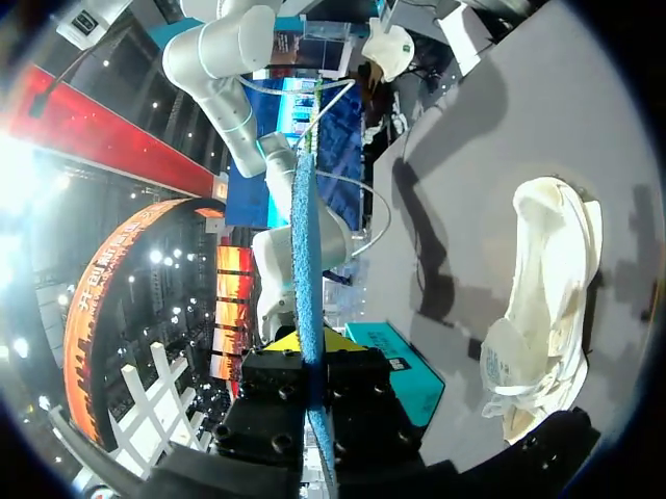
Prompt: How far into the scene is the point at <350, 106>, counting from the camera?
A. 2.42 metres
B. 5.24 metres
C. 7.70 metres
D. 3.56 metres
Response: A. 2.42 metres

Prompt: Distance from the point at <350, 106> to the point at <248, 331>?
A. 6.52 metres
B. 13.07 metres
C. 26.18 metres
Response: A. 6.52 metres

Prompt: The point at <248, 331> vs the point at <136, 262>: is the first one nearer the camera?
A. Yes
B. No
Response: B. No

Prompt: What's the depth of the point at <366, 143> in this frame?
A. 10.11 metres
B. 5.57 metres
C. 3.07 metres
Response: C. 3.07 metres

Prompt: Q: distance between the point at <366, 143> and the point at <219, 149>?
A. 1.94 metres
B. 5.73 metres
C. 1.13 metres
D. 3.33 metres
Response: B. 5.73 metres

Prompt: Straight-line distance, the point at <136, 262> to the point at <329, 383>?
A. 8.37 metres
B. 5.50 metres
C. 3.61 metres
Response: B. 5.50 metres

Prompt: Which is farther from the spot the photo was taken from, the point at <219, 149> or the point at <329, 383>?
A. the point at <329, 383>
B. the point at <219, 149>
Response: B. the point at <219, 149>

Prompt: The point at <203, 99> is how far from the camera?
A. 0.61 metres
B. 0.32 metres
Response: B. 0.32 metres

